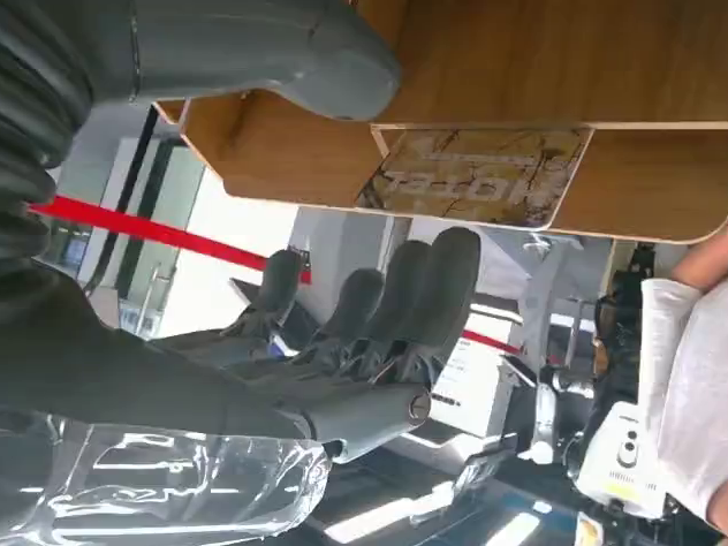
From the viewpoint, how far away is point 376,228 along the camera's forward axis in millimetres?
1404

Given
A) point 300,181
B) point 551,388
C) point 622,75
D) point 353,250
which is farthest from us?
point 551,388

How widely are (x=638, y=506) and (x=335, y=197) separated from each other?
1991 millimetres

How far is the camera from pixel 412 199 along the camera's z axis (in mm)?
125

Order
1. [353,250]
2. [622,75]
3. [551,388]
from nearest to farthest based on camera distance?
[622,75], [353,250], [551,388]

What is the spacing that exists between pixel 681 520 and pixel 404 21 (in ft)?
6.849

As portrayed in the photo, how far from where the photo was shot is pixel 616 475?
5.535 feet

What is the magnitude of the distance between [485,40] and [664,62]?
0.157ft

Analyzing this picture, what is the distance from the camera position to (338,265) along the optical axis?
128.6cm

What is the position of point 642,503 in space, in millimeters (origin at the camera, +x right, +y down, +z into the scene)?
(976, 811, 1685)

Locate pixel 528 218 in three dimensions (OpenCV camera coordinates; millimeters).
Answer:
(36, -12, 107)

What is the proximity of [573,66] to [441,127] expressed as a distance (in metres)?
0.037

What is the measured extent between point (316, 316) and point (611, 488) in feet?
4.163

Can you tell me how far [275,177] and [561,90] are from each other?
0.120 m

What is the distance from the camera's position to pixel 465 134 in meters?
0.136

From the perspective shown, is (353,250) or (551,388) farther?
(551,388)

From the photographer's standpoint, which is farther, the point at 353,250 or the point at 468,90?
the point at 353,250

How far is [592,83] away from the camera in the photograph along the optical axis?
12.0 cm

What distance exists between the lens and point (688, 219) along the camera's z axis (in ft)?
0.413

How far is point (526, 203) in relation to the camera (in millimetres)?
110

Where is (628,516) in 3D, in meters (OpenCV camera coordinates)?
(0.962, 0.887, 1.749)

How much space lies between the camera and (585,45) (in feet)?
0.409

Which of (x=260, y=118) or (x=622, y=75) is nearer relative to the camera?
(x=622, y=75)
